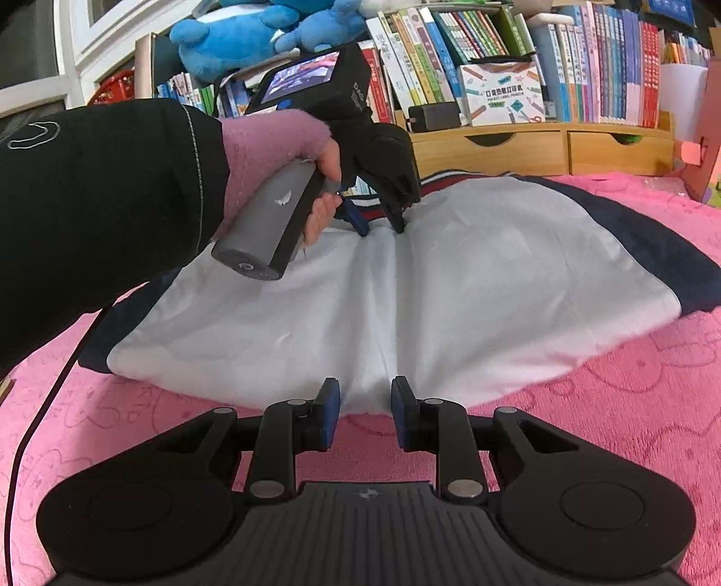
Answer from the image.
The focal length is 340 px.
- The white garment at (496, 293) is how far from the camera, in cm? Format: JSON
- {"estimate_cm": 18.9}
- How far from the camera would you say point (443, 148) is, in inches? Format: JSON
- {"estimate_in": 16.5}
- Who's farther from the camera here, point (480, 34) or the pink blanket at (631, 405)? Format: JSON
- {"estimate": "point (480, 34)"}
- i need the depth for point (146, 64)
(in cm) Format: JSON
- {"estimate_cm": 32.8}
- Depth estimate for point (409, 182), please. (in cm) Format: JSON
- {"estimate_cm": 25.6}
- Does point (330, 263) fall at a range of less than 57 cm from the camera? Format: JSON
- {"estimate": true}
